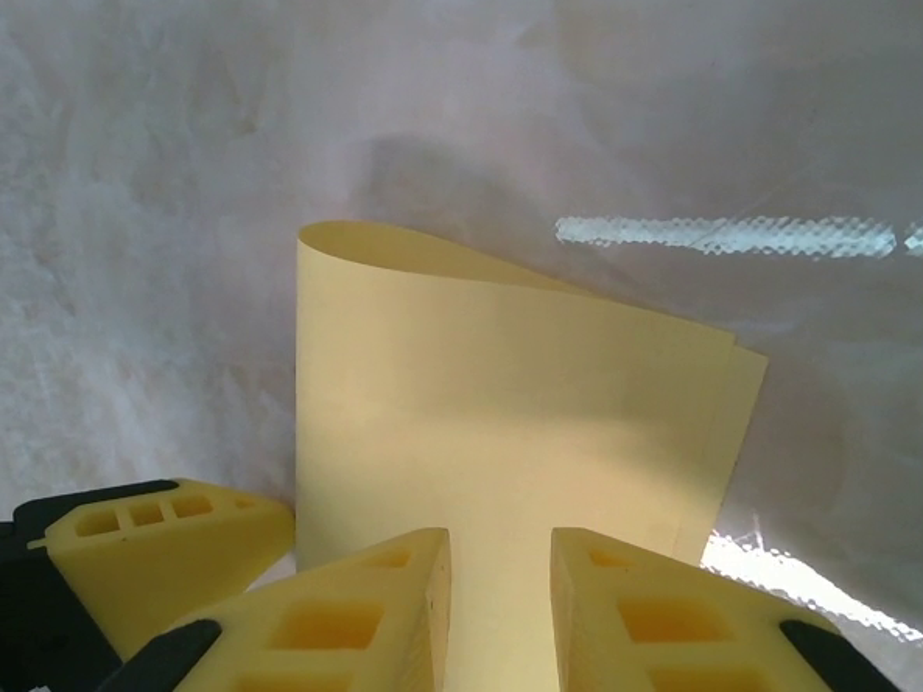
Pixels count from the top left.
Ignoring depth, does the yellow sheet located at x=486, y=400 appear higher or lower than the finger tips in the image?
Higher.

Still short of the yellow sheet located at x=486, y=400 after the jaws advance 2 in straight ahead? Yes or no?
No.

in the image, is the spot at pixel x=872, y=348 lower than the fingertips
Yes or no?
No.

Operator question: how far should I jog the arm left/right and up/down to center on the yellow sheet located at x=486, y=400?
0.1 in left / 0.4 in up.

